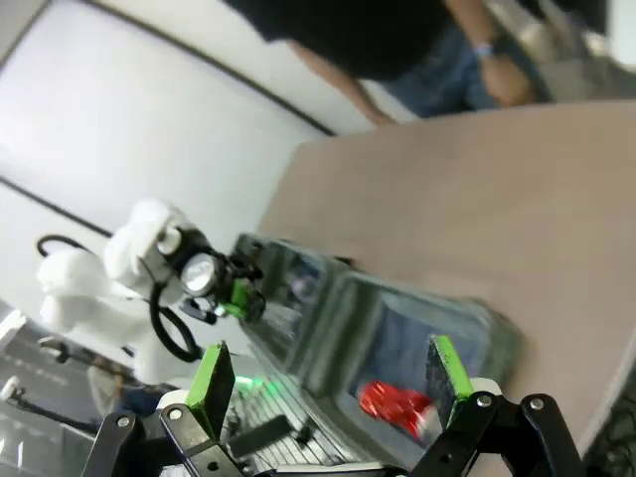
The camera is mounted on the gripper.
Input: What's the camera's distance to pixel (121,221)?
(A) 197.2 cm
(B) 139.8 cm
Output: (B)
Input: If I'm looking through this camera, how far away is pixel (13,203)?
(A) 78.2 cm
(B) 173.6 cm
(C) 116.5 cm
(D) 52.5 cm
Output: (C)
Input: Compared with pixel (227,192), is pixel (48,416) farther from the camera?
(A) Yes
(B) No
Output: (B)
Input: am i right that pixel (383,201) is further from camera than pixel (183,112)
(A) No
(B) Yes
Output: (A)
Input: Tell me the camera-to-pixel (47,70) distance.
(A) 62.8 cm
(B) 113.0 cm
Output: (B)
